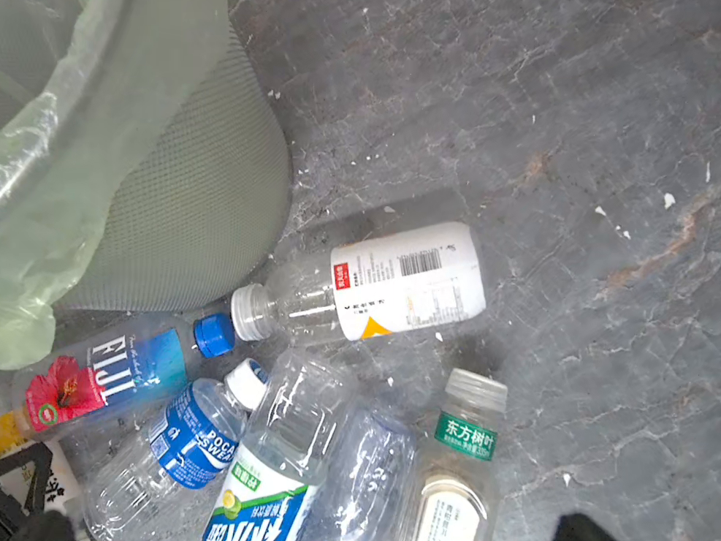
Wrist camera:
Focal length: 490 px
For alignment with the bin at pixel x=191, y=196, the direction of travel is left.
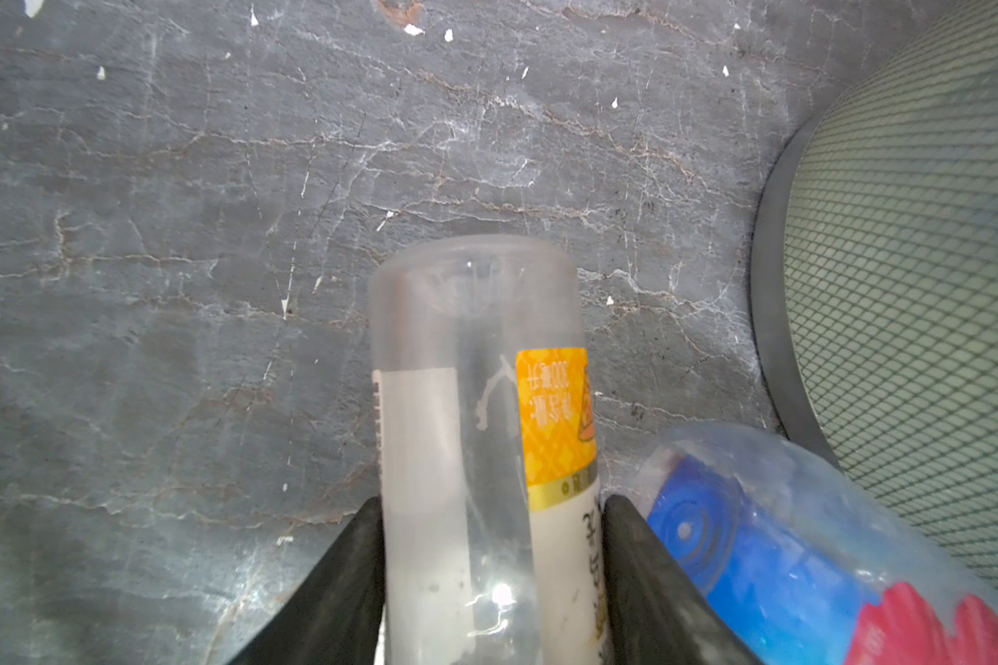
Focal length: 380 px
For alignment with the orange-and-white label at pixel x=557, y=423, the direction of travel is right.
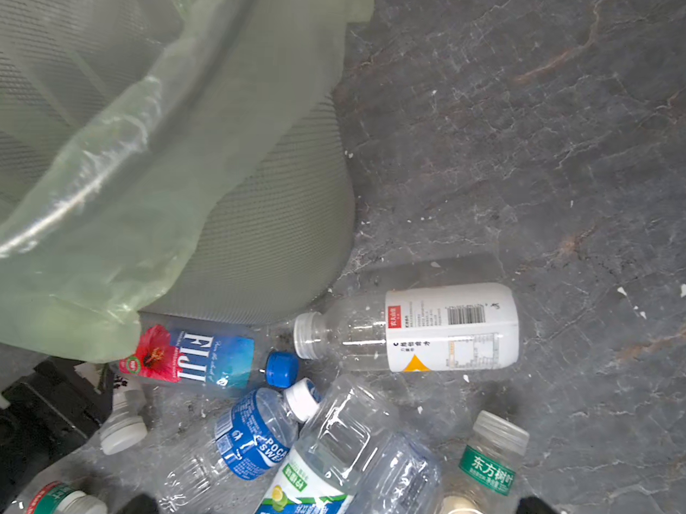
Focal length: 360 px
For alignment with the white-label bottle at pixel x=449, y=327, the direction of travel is right.
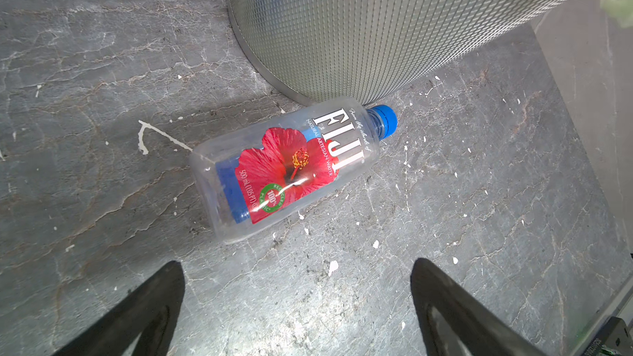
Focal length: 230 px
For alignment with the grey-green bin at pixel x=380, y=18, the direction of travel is right.
